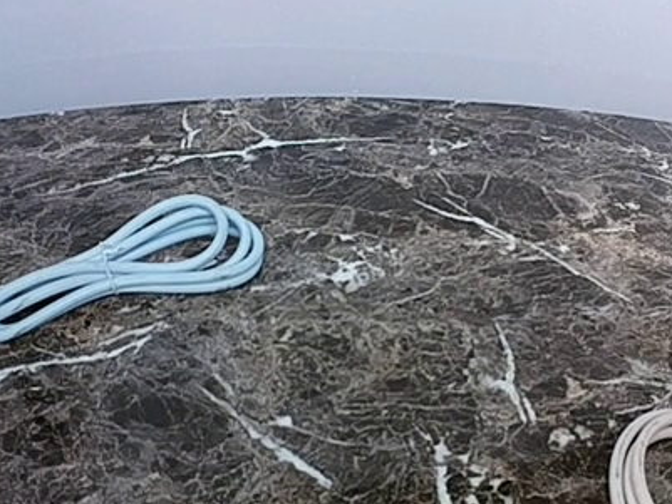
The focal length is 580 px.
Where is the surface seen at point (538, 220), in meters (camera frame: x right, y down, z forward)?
(0.152, -0.026, 0.415)

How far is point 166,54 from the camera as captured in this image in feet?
1.693

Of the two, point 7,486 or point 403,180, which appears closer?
point 7,486

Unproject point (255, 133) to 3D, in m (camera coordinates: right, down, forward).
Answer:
(-0.068, -0.101, 0.479)

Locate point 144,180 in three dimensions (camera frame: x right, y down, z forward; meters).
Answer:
(-0.145, -0.056, 0.421)

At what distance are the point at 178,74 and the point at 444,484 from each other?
0.447 m

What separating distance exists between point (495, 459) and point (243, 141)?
12.61 inches

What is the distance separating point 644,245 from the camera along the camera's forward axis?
0.403 meters

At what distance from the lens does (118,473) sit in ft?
0.808

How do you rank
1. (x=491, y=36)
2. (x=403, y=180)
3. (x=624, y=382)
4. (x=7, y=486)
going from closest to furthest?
(x=7, y=486) → (x=624, y=382) → (x=403, y=180) → (x=491, y=36)

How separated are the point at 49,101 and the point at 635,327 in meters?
0.560

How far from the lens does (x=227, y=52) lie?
525mm

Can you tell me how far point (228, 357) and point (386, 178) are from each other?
0.201 m

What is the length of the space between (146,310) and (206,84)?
296 millimetres

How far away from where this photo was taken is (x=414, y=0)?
0.510 metres

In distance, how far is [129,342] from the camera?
305 mm

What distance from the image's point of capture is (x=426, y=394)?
0.958ft

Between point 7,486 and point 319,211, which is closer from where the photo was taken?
point 7,486

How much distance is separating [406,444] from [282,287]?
124 millimetres

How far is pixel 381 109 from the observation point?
528mm

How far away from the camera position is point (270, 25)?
0.512 metres

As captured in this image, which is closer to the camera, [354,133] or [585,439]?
[585,439]

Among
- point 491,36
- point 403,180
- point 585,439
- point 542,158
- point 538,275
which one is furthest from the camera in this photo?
point 491,36
